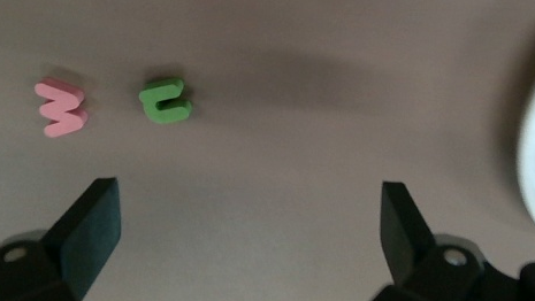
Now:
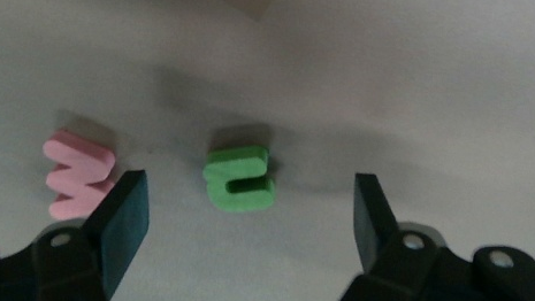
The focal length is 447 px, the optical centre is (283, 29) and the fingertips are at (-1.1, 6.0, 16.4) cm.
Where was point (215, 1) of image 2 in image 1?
out of view
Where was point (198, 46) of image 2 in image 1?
[125, 14]
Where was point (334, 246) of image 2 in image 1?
[241, 143]
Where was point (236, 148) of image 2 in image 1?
[160, 80]
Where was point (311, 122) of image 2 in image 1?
[208, 58]
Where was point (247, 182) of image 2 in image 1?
[169, 101]
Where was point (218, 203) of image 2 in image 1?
[152, 118]
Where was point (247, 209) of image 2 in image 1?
[172, 120]
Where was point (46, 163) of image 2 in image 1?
[38, 99]
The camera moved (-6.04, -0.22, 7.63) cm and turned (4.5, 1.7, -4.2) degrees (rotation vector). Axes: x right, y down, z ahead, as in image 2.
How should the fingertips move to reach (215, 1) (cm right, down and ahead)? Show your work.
In image 1: out of view, so can't triangulate
Estimated depth ≈ 15.2 cm
Right of the camera = (x − centre x) × depth / focal length = (215 − 283) × 15.2 / 447 = -2.3 cm
Down from the camera = (y − centre y) × depth / focal length = (1 − 29) × 15.2 / 447 = -1.0 cm
From the fingertips = (right, down, depth) − fingertips = (-2.3, -1.0, 15.2) − (-1.1, 6.0, 16.4) = (-1.2, -7.0, -1.2) cm
Would closing now pinch that exact spot? no
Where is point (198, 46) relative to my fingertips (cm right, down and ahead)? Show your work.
In image 1: (125, 14)
Lens distortion: small
Without the rotation = (125, 14) rotated by (-4.5, -1.7, 4.2) degrees = (110, 37)
Parallax in x = 110 − 198 = -88 px
Pixels from centre = 110 − 283 = -173 px
Depth = (focal length × move right − pixels from centre × move ahead) / parallax = (447 × (-6.04) − (-173) × 7.63) / (-88) = (-2699.88 − (-1319.99)) / (-88) = -1379.89 / (-88) = 15.7 cm
Right of the camera = (x − centre x) × depth / focal length = (198 − 283) × 15.7 / 447 = -3.0 cm
Down from the camera = (y − centre y) × depth / focal length = (46 − 29) × 15.7 / 447 = 0.6 cm
From the fingertips = (right, down, depth) − fingertips = (-3.0, 0.6, 15.7) − (-1.1, 6.0, 16.4) = (-1.9, -5.4, -0.7) cm
Would closing now pinch that exact spot? no
